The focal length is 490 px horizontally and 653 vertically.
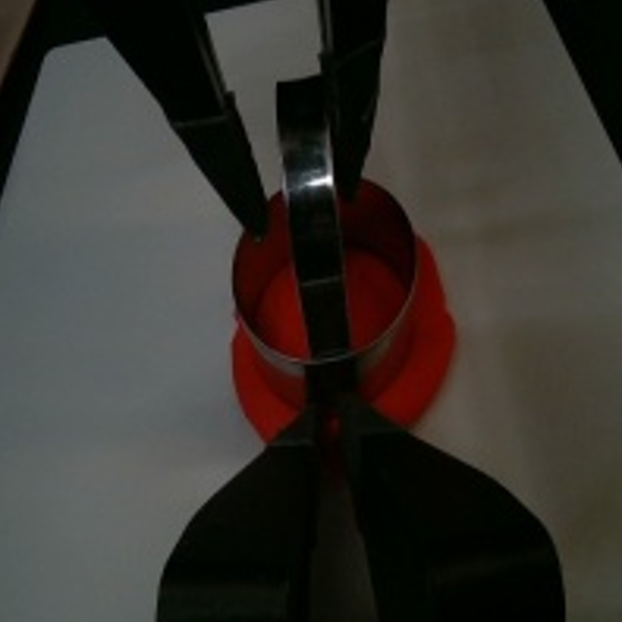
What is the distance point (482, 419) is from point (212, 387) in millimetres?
92

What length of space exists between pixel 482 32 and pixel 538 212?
0.306 ft

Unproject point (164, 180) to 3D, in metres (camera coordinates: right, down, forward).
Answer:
(-0.067, -0.044, 0.229)

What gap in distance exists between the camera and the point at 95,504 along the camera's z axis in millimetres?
160

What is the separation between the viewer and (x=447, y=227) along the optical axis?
19.1 cm

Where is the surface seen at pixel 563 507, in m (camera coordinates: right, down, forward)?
(0.073, 0.042, 0.137)

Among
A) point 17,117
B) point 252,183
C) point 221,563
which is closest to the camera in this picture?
point 221,563

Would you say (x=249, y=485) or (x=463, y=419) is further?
(x=463, y=419)

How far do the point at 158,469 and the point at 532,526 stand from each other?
0.12 m

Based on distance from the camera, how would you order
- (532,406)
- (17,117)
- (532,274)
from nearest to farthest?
(532,406) < (532,274) < (17,117)

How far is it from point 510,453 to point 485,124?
4.63 inches

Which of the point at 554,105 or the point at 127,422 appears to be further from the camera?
the point at 554,105

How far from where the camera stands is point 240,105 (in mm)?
245

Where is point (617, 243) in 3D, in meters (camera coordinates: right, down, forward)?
(0.112, -0.019, 0.176)

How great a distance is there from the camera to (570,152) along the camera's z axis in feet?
0.66

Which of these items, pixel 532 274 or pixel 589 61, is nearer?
pixel 532 274

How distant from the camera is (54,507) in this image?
16.2 cm

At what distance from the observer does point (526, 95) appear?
0.722ft

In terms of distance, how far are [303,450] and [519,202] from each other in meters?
0.13

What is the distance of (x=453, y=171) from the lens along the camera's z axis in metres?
0.20

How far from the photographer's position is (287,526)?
0.08 metres

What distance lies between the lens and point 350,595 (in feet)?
0.43

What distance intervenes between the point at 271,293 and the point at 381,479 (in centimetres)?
8.7
